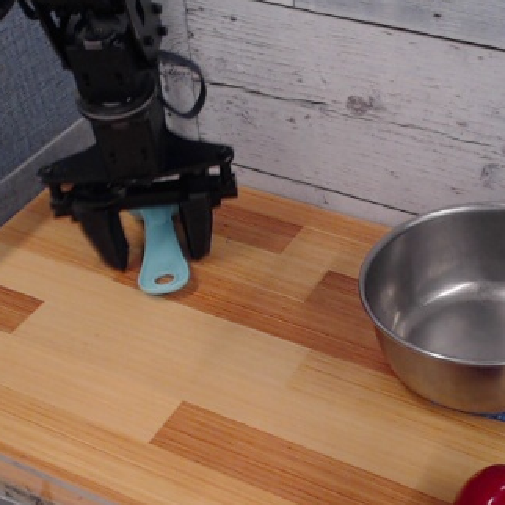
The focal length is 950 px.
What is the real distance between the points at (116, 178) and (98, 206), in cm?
2.3
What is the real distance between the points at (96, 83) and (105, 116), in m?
0.016
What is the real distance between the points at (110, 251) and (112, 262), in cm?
1.0
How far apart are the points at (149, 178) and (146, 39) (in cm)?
7.9
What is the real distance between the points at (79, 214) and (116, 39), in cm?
10.7
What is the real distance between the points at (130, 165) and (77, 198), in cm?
4.1
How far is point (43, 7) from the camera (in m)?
0.420
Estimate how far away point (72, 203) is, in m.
0.509
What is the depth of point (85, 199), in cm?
51.0
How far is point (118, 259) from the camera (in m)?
0.546
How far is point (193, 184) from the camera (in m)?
0.511
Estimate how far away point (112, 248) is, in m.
0.534
